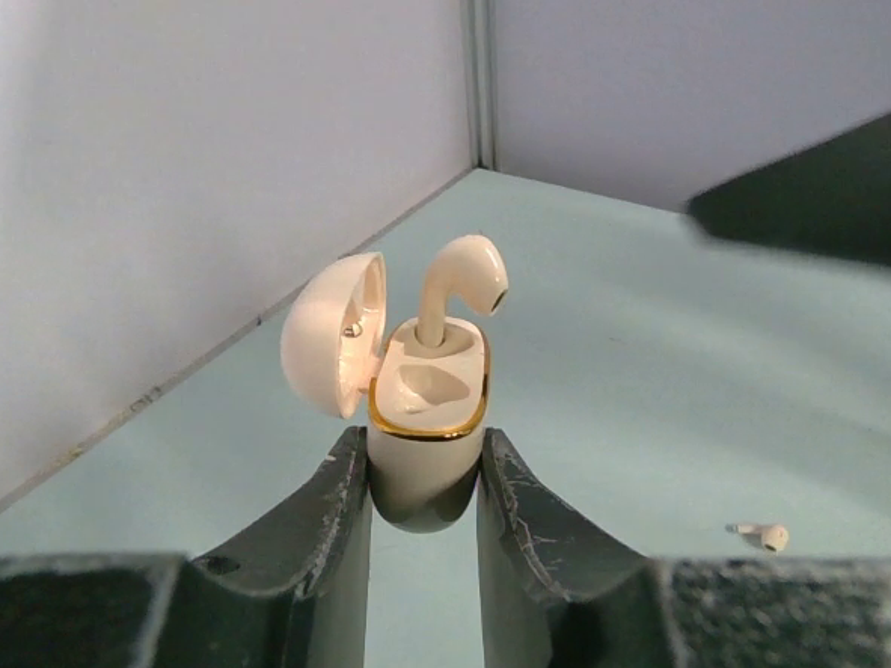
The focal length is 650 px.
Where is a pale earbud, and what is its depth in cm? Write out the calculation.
Location: (468, 267)
Endpoints: (419, 309), (501, 259)
Size in the image = √((501 - 419)² + (309 - 259)²) = 96 px
Real size ≈ 2.1 cm
Depth = focal length × real size / size in the image = 650 × 2.1 / 96 = 14.2 cm
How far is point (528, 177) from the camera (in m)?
0.91
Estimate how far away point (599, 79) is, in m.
0.77
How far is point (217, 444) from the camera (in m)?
0.54
